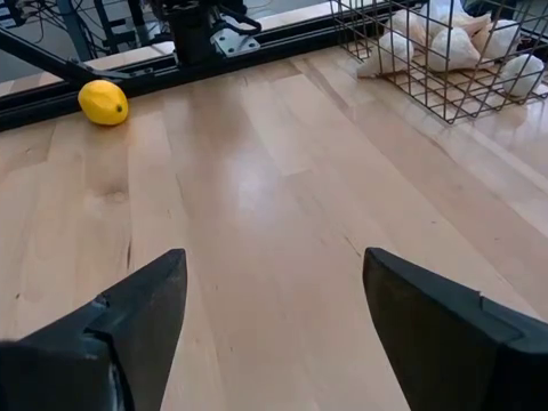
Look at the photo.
Relative to the camera, point <255, 260> sits at a depth of 27.2 centimeters.
The segment joining point <218, 72> and point <271, 47> has a length of 8.0 centimeters.
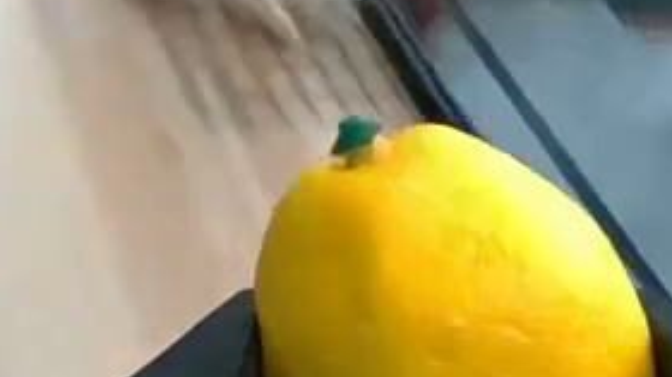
Relative to the camera, point <159, 97> sits at a depth of 47.4 centimeters.
The segment joining point <231, 320> and point <541, 49> has a length of 245.1 centimeters.
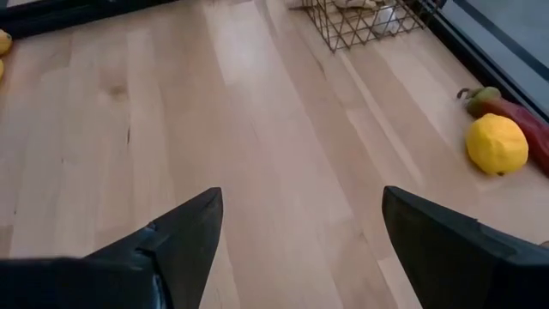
Relative to the camera, point <311, 170> sits at a depth of 32.8 centimeters.
The segment joining point <386, 282> and point <279, 162> has a length of 16.8 centimeters.
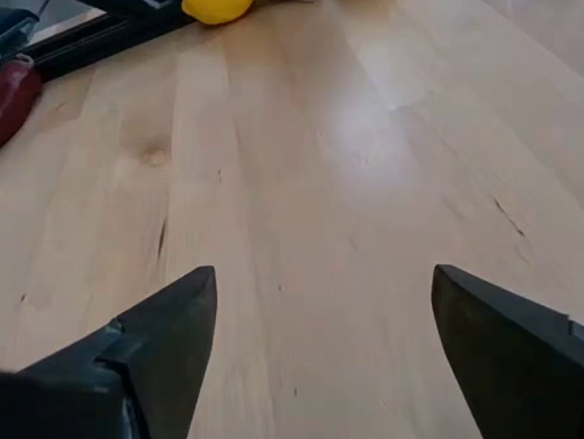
Relative to the camera, point <398, 285> sits at a depth of 17.3 centimeters.
The segment joining point <398, 285> and point <173, 400> has a length of 11.7 centimeters.
